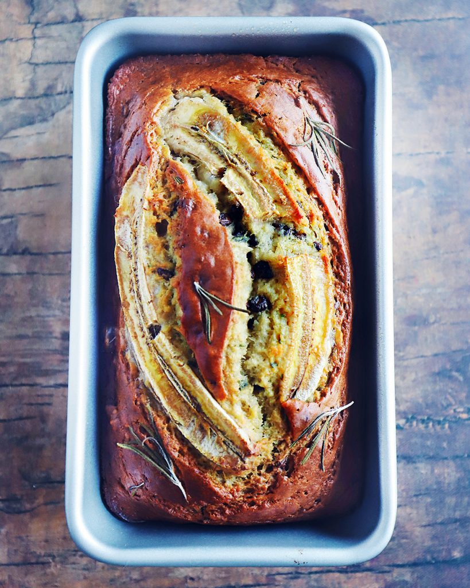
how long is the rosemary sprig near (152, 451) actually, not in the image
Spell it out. four centimetres
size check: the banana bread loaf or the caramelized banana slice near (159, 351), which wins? the banana bread loaf
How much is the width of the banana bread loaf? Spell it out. eleven centimetres
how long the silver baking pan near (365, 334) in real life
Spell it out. twenty-five centimetres
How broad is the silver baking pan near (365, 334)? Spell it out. fourteen centimetres
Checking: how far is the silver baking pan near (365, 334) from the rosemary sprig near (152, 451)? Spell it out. eleven centimetres
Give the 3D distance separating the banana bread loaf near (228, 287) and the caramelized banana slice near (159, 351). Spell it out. four centimetres
